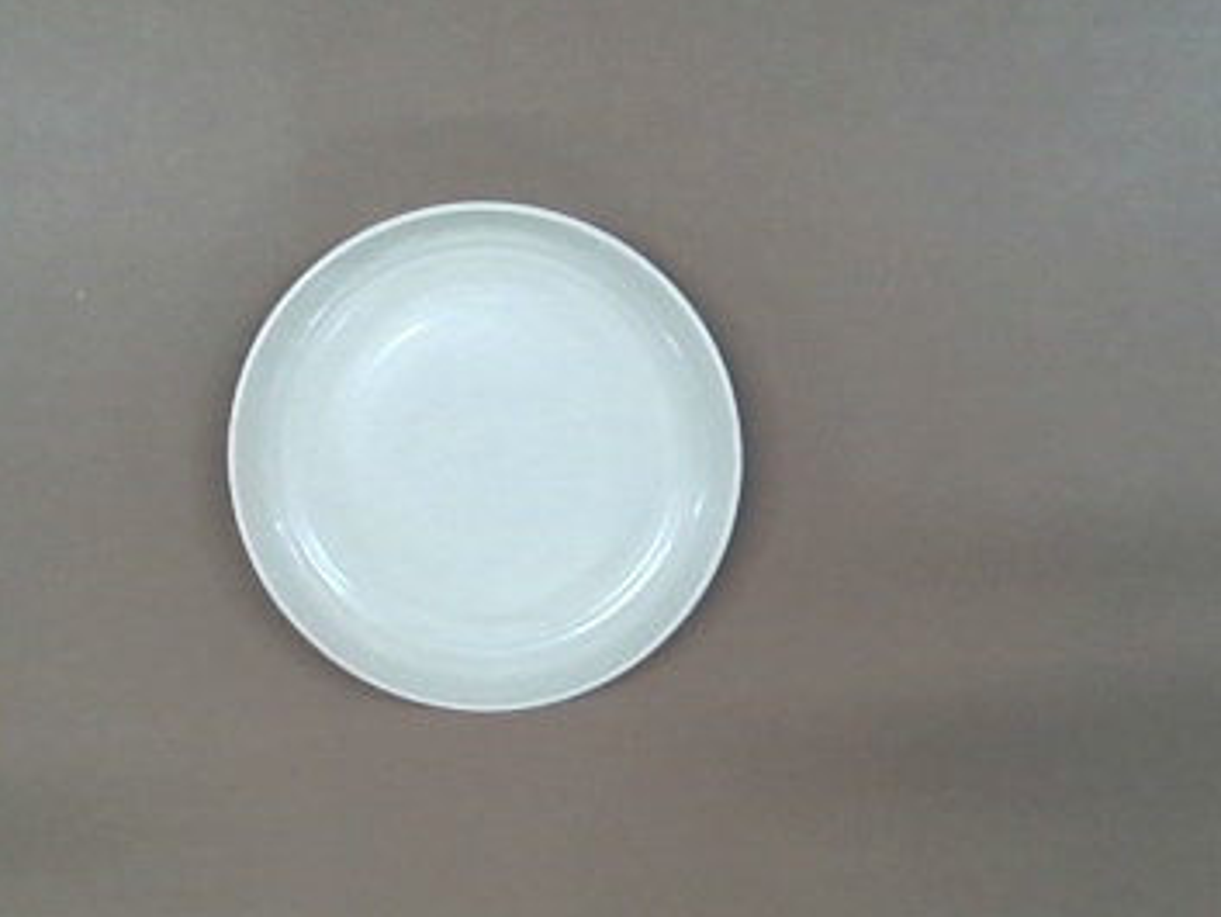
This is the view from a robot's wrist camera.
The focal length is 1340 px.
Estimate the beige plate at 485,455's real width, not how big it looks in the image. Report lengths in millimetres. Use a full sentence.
The breadth of the beige plate at 485,455 is about 200mm.

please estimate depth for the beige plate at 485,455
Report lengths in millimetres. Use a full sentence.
Seen from the camera, the beige plate at 485,455 lies at a depth of 537mm.

